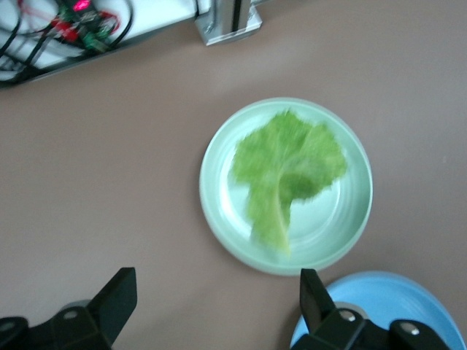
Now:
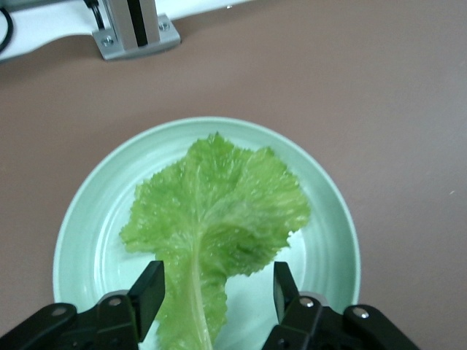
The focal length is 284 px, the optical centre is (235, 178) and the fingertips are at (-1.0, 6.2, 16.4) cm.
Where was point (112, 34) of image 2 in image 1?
[211, 22]
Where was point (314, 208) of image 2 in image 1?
[348, 166]
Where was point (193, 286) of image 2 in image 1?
[275, 207]
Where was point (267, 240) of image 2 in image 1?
[319, 185]
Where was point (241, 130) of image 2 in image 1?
[305, 108]
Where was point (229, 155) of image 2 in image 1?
[297, 127]
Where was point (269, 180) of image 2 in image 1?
[322, 147]
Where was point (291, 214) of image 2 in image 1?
[334, 170]
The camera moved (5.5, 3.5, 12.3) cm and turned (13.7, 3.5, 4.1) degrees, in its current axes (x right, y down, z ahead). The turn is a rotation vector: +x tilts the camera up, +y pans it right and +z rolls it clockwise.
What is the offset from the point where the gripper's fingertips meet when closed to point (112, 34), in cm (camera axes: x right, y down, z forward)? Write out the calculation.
Match in image 1: (211, 22)
Lens distortion: small
With the camera's turn undone = (211, 22) rotated by (-13.7, -3.5, -4.1) degrees = (188, 103)
Disparity in x = 188 − 112 = 76 px
Pixels from centre = 188 − 235 = -47 px
Depth = (focal length × move right − pixels from centre × move ahead) / disparity = (284 × 5.5 − (-47) × 12.3) / 76 = (1562 − (-578.1)) / 76 = 2140.1 / 76 = 28.2 cm
Right of the camera ≈ -12.4 cm
Down from the camera ≈ -14.4 cm
Offset = (right, down, depth) − fingertips = (-12.4, -14.4, 28.2) − (-1.0, 6.2, 16.4) = (-11.4, -20.6, 11.8) cm
Between the fingers? no
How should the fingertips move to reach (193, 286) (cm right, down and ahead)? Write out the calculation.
Match in image 1: (275, 207)
Lens distortion: small
With the camera's turn undone = (275, 207) rotated by (-13.7, -3.5, -4.1) degrees = (264, 276)
Disparity in x = 264 − 193 = 71 px
Pixels from centre = 264 − 235 = 29 px
Depth = (focal length × move right − pixels from centre × move ahead) / disparity = (284 × 5.5 − 29 × 12.3) / 71 = (1562 − 356.7) / 71 = 1205.3 / 71 = 17.0 cm
Right of the camera = (x − centre x) × depth / focal length = (193 − 235) × 17.0 / 284 = -2.5 cm
Down from the camera = (y − centre y) × depth / focal length = (286 − 178) × 17.0 / 284 = 6.5 cm
Offset = (right, down, depth) − fingertips = (-2.5, 6.5, 17.0) − (-1.0, 6.2, 16.4) = (-1.5, 0.3, 0.6) cm
Between the fingers? yes
